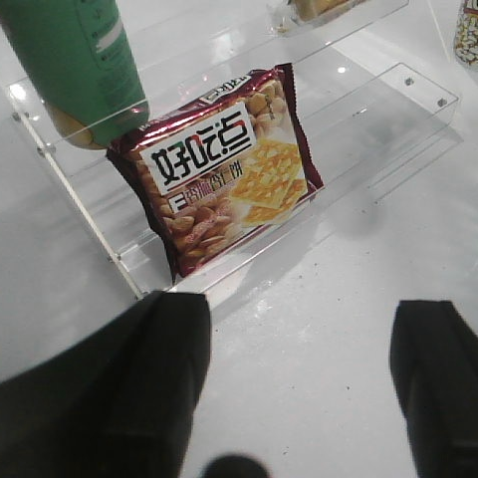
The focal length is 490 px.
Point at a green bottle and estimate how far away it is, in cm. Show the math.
Position in the image: (71, 47)
Edges: (32, 81), (125, 33)
Span in pixels = sqrt((125 - 32)^2 + (81 - 33)^2) = 105 px
Real span ≈ 6.3 cm
Distance = focal length * real span / span in pixels = 490 * 6.3 / 105 = 29.4 cm
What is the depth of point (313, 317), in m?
0.37
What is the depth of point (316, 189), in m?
0.43
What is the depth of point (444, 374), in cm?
8.6
